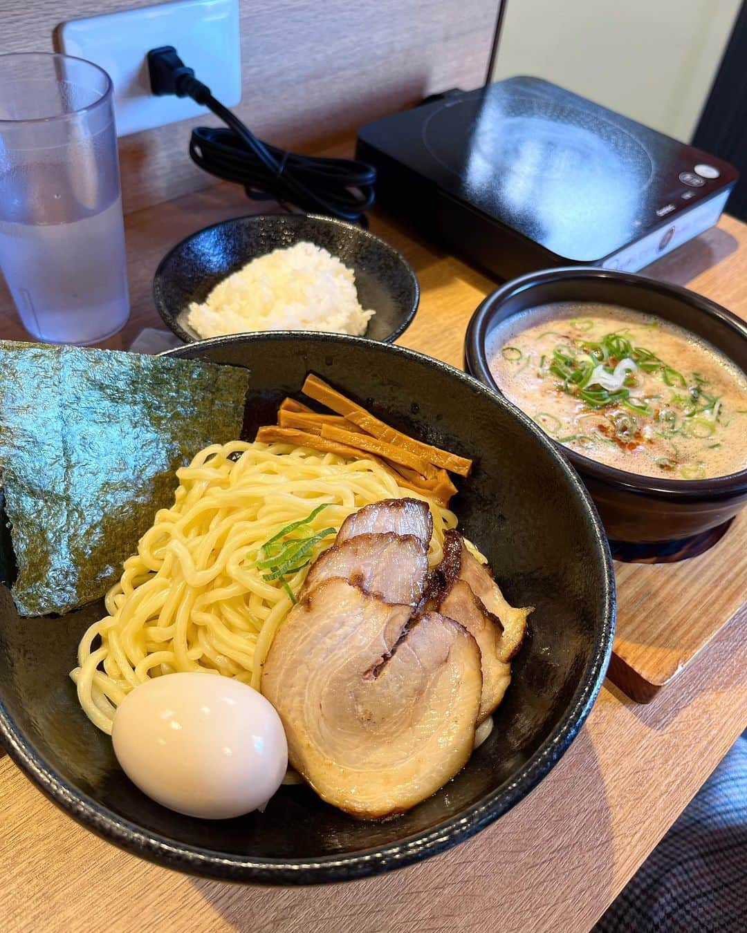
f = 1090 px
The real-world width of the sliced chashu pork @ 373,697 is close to 70 mm.
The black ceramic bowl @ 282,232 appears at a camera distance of 579 mm.
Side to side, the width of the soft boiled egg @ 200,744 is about 43 mm.
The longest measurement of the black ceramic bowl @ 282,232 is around 130 mm.
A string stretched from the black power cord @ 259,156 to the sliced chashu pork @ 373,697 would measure 340 mm.
